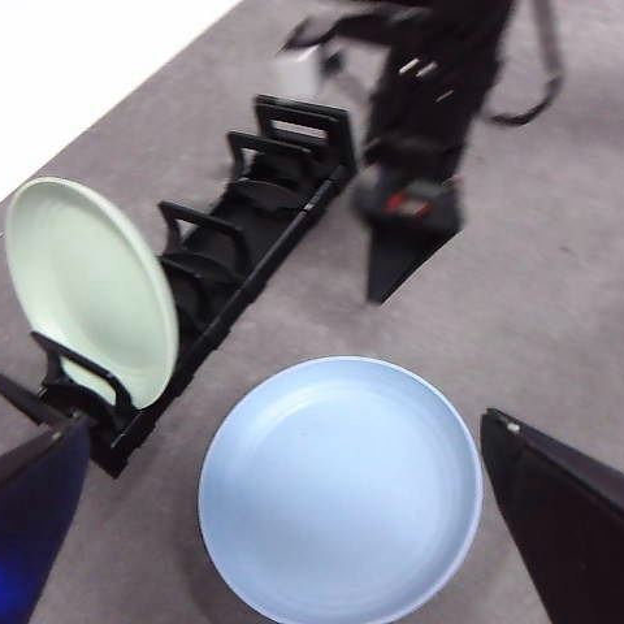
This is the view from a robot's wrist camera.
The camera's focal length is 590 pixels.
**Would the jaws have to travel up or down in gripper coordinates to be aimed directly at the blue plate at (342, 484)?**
down

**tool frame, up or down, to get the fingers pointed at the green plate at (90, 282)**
down

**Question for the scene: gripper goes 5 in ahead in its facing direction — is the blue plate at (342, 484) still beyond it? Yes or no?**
yes

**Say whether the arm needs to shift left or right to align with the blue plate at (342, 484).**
right

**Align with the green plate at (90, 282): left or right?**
left

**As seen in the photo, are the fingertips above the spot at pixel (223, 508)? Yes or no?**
yes

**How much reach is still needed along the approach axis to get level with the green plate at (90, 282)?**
0.359 m

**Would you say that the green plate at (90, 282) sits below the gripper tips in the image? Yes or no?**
no

